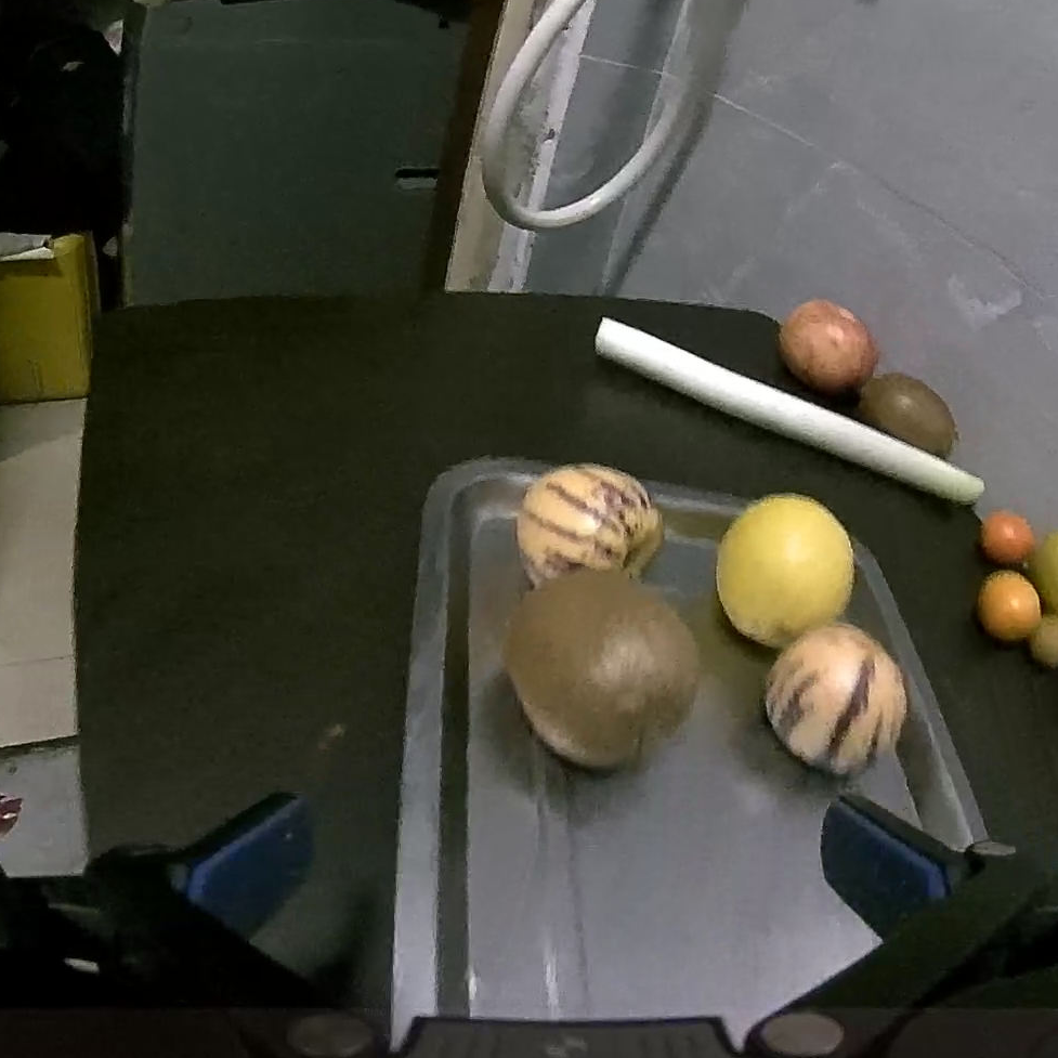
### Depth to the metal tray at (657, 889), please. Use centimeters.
I'd say 23.7 cm.

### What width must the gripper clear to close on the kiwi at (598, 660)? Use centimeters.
That'd be about 5.6 cm.

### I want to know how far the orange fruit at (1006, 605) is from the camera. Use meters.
That's 0.350 m.

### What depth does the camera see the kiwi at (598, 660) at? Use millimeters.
237 mm, roughly.

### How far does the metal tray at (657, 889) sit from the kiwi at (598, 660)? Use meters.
Roughly 0.074 m.

